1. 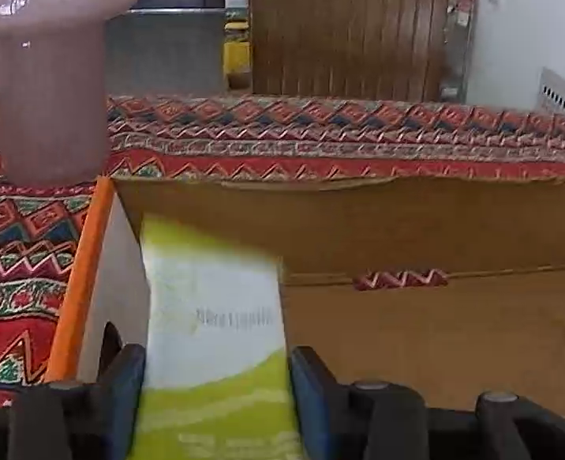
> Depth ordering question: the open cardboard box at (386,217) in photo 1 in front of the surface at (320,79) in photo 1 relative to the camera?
Yes
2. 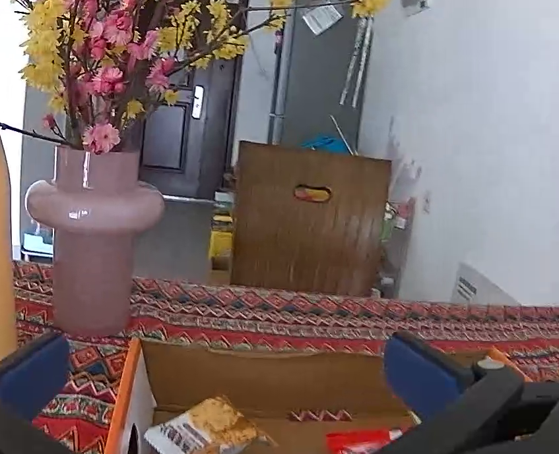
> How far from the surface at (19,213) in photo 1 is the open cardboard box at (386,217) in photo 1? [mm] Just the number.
245
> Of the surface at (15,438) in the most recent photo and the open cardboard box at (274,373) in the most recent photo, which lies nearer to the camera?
surface at (15,438) in the most recent photo
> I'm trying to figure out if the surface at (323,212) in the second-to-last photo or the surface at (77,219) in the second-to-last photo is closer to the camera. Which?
surface at (323,212) in the second-to-last photo
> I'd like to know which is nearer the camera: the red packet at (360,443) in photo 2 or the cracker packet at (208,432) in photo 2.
cracker packet
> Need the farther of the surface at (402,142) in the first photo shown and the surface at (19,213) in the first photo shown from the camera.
surface at (402,142) in the first photo shown
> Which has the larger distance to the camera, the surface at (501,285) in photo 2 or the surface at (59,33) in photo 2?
surface at (501,285) in photo 2
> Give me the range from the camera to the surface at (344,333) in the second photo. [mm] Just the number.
604
